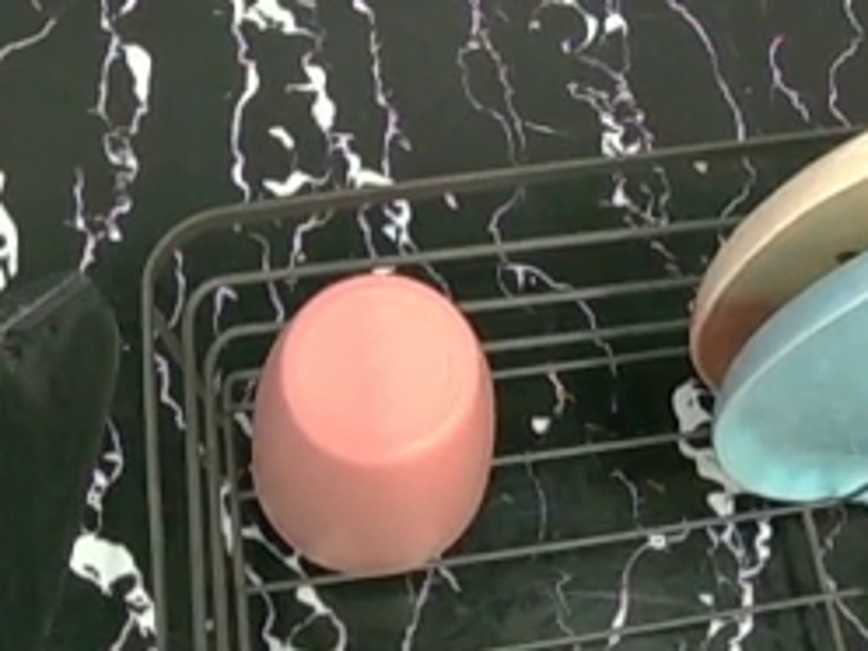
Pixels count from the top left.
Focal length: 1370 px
After spinning the image half a turn, is the rack at x=610, y=642 on the left-hand side?
yes

Would the NumPy slice img[:, :img.shape[1] // 2] include the part of the rack at x=610, y=642?
no

